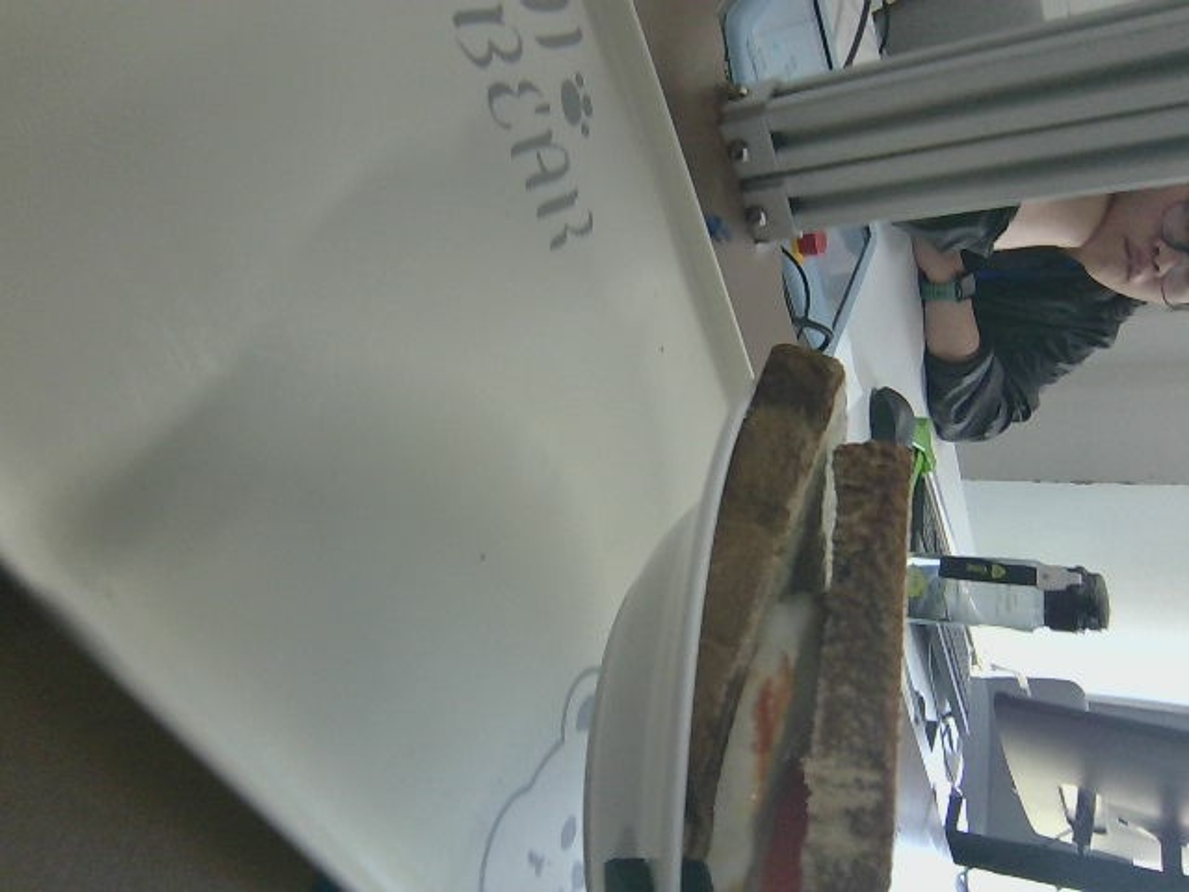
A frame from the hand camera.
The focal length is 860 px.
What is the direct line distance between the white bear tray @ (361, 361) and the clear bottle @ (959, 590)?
~78.0 cm.
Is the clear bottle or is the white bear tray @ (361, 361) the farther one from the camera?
The clear bottle.
